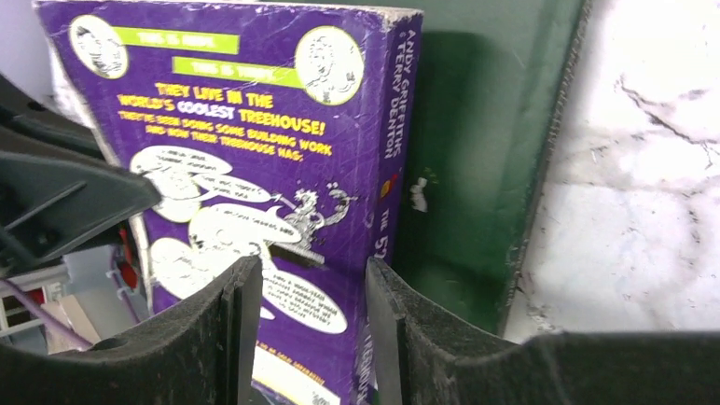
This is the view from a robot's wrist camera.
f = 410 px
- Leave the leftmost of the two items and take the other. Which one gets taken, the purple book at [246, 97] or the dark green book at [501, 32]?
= the dark green book
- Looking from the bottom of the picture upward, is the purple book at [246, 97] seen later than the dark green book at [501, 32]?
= no
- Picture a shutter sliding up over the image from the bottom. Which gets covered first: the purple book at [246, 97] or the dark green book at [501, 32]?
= the purple book
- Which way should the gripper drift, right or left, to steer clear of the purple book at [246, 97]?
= right
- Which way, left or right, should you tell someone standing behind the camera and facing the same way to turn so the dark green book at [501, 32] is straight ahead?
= right
